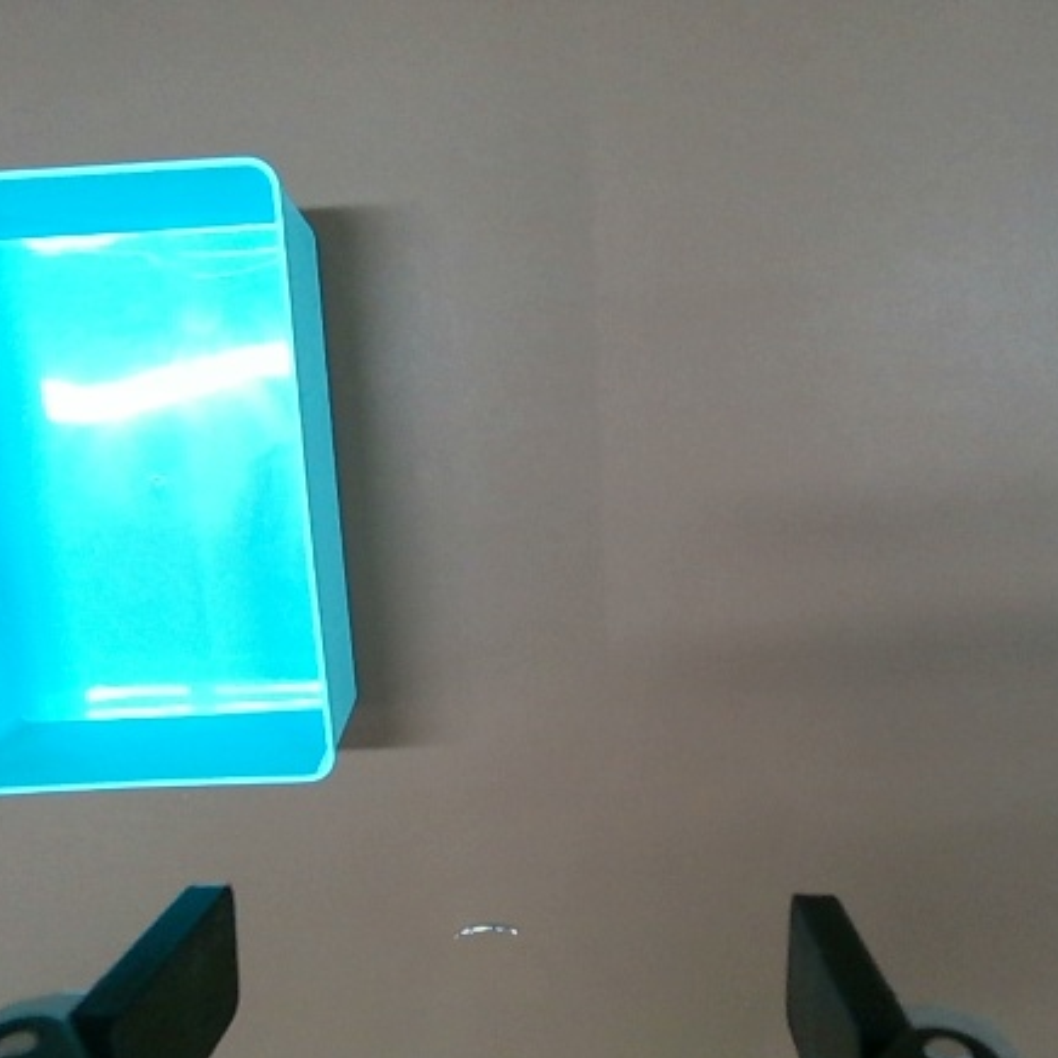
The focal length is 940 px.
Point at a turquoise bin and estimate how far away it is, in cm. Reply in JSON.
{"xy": [76, 374], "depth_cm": 57.2}
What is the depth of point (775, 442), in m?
0.58
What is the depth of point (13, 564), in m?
0.59
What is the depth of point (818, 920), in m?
0.14
